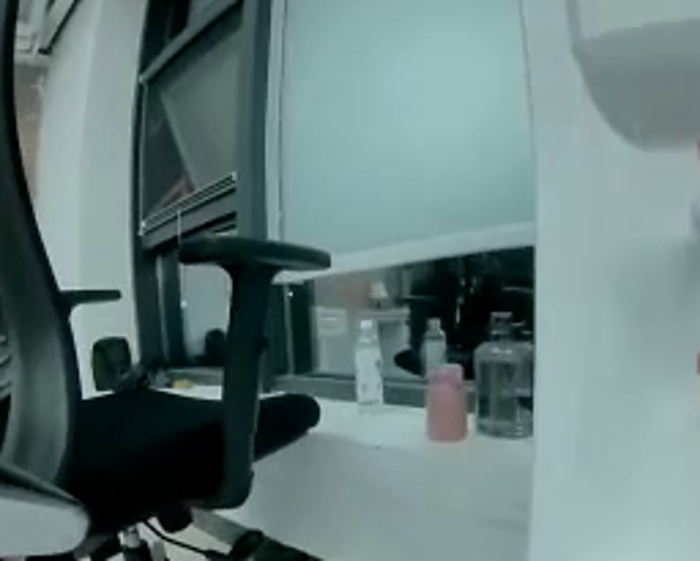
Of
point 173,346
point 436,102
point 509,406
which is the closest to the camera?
point 509,406

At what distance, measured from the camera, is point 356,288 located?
3.857 ft

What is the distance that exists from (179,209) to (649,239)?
178.3 cm

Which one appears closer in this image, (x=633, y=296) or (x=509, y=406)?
(x=633, y=296)

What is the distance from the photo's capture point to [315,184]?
1263 millimetres

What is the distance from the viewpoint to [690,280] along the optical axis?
169 mm

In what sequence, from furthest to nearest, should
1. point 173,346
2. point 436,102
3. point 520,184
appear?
point 173,346
point 436,102
point 520,184

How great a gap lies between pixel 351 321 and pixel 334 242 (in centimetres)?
22.5

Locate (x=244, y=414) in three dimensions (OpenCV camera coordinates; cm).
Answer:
(-13.6, 16.2, 50.5)

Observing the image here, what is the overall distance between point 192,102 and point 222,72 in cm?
21.0

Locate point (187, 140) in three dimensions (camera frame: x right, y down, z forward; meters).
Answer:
(-0.671, -0.592, 1.771)

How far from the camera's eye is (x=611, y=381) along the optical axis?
181 mm

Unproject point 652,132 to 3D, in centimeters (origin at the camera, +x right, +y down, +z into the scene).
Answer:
(14.5, -8.3, 18.2)

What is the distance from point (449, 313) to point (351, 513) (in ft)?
1.710

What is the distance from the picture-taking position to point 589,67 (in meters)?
0.191

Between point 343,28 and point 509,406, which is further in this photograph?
point 343,28

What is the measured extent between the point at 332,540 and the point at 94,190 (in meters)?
1.811

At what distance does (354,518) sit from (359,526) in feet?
0.062

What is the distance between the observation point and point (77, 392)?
380 mm

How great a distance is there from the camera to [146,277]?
192.0 centimetres

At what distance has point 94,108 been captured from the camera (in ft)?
6.038

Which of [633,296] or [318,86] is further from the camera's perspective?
[318,86]

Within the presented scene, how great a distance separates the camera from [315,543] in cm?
75.3
